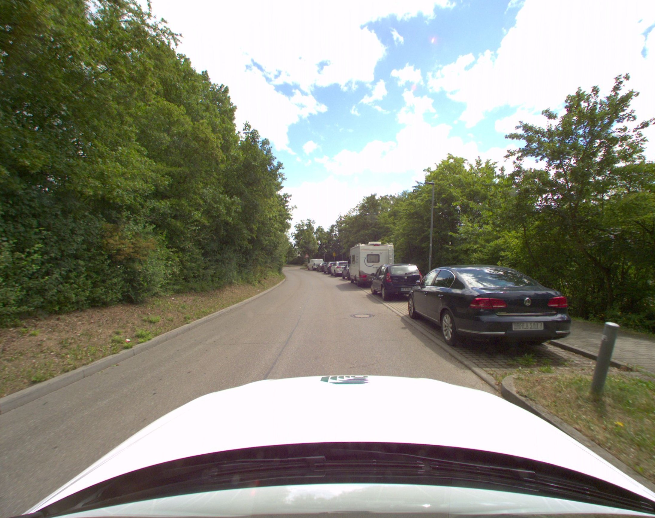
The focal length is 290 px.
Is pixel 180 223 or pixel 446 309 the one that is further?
pixel 180 223

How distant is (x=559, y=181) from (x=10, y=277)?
13.6 meters

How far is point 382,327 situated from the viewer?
23.1 feet

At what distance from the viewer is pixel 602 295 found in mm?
8175

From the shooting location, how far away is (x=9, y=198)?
507 centimetres

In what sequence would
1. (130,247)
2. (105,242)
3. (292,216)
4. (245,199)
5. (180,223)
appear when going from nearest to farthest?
(105,242)
(130,247)
(180,223)
(245,199)
(292,216)

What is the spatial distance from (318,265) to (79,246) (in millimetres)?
44456

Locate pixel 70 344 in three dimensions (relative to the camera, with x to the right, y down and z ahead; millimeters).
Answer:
(-4108, 1356, 4853)

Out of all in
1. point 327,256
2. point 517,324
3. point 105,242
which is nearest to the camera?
point 517,324

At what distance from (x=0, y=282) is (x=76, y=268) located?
1408 mm

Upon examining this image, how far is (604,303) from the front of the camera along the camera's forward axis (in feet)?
27.7

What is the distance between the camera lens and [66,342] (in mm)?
4926

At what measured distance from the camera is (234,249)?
52.1 feet

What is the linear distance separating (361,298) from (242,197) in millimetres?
6782

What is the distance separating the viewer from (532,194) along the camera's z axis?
821cm

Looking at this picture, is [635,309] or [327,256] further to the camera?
[327,256]

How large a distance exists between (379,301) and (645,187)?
8.64 m

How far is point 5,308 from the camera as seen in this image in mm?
4509

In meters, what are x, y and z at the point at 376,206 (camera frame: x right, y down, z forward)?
(7.58, -7.74, 43.90)

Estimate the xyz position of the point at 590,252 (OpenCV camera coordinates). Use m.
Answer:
(8.15, -0.20, 8.65)

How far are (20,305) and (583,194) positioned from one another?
13.0 metres

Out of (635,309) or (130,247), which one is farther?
(635,309)

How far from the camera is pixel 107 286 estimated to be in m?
6.86
